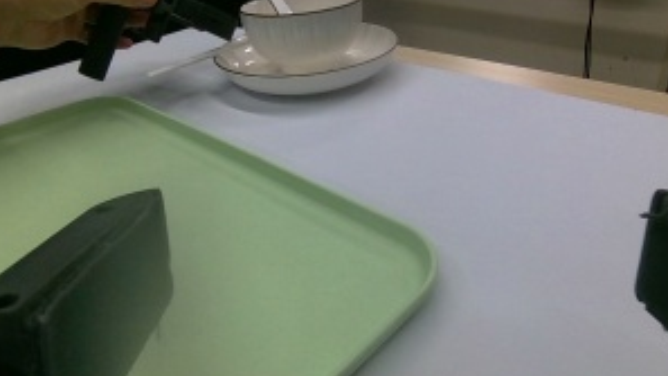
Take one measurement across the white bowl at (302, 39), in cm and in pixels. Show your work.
True size ~ 10.0 cm
Edge pixels: (246, 29), (358, 29)
Apparent size = 358 - 246 = 112 px
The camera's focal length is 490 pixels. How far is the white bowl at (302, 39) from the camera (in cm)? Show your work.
Depth = focal length * true size / apparent size = 490 * 10.0 / 112 = 43.8 cm
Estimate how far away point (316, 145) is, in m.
0.36
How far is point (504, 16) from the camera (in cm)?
158.0
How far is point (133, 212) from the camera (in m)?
0.08
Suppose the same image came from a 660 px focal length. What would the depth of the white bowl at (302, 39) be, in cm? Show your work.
Depth = focal length * true size / apparent size = 660 * 10.0 / 112 = 58.9 cm
